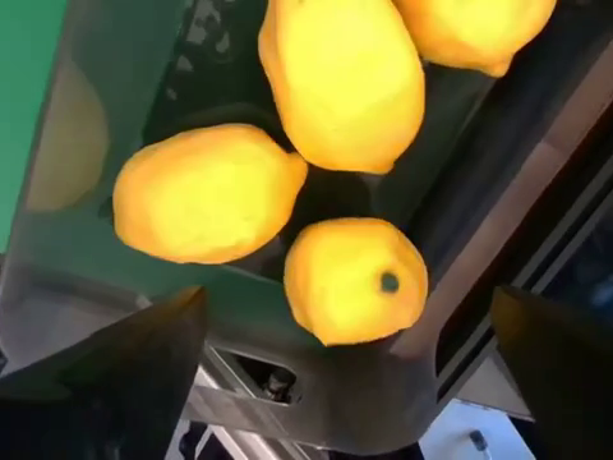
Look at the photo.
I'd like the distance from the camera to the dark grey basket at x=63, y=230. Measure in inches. 7.1 inches
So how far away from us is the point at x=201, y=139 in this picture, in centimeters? 13.0 centimeters
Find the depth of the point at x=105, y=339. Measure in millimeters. 77 millimeters
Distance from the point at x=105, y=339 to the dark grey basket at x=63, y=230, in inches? 4.9 inches
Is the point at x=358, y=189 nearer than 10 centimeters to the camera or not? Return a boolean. false
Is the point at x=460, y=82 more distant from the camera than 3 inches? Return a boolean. true
